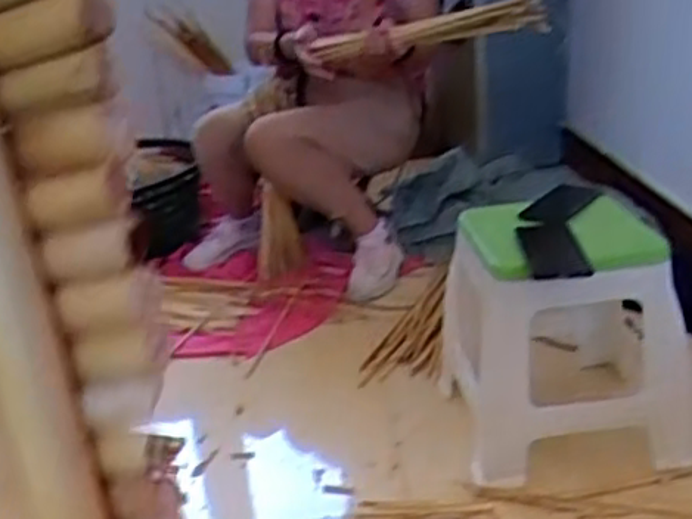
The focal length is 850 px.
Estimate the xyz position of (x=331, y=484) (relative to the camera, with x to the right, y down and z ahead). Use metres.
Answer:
(-0.023, 0.349, 1.322)

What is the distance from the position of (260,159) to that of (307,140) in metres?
0.11

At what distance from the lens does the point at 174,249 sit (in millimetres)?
2284

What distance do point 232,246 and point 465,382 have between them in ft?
3.15

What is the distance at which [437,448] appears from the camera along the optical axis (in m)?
1.41

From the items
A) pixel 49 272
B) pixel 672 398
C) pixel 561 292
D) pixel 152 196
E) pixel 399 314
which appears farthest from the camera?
pixel 152 196

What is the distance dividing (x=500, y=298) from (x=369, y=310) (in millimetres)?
705

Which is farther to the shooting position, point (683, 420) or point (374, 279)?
point (374, 279)

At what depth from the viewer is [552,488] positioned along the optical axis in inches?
48.81

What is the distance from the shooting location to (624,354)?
1.62 m

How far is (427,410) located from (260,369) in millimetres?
355

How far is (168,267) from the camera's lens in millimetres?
2178

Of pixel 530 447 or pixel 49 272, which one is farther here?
pixel 530 447

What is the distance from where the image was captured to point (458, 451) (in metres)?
1.40

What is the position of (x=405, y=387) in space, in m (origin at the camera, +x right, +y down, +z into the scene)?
(0.108, 0.234, 1.574)

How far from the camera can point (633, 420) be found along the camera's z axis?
1280 millimetres

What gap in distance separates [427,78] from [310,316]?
66.6 centimetres

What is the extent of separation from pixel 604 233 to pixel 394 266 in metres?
0.82

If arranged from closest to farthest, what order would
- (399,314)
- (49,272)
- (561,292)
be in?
(49,272) < (561,292) < (399,314)

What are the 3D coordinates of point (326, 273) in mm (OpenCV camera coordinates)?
(-46, 34, 2042)

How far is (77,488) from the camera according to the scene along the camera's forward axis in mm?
117

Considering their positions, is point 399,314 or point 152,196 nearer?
point 399,314

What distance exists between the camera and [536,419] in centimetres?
125.6
